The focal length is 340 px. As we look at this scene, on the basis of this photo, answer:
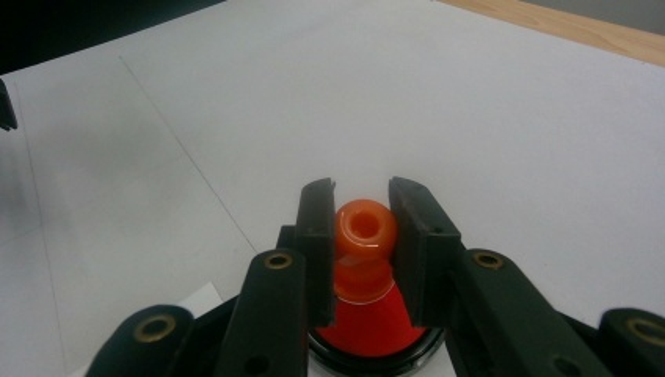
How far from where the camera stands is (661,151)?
189mm

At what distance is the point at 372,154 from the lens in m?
0.212

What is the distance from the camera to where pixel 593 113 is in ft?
0.709

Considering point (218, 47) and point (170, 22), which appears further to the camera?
point (170, 22)

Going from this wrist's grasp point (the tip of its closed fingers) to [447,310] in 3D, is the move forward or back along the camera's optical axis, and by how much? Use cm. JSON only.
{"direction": "back", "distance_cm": 3.8}

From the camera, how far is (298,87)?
0.272 metres

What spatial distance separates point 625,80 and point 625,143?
71 millimetres

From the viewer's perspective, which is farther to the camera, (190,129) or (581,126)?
(190,129)

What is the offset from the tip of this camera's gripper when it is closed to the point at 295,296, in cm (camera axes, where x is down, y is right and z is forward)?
(1.2, -1.5, -5.3)

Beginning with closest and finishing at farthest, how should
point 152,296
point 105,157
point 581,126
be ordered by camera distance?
point 152,296, point 581,126, point 105,157

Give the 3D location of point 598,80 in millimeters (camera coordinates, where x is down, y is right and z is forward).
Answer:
(-75, 188, 238)

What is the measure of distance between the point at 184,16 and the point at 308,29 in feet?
0.523

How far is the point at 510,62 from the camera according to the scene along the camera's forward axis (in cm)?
26.6

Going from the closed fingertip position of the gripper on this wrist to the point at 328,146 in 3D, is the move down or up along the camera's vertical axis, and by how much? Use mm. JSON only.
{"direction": "up", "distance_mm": 33}

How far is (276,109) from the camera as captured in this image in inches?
10.01

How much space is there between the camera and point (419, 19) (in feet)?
1.082

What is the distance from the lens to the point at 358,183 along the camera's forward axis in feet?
0.648

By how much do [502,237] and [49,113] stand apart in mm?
349

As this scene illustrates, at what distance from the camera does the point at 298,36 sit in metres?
0.329

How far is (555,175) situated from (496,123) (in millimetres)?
51

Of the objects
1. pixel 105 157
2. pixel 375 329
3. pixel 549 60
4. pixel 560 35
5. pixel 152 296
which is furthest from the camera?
pixel 560 35

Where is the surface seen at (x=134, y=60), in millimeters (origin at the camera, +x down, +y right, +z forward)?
(-124, -193, 330)

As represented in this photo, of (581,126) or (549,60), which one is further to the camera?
(549,60)

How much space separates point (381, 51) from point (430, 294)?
264mm

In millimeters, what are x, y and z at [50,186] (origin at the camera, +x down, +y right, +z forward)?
(-1, -185, 223)

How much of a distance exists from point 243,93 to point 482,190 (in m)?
0.193

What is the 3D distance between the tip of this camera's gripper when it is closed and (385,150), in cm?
10.8
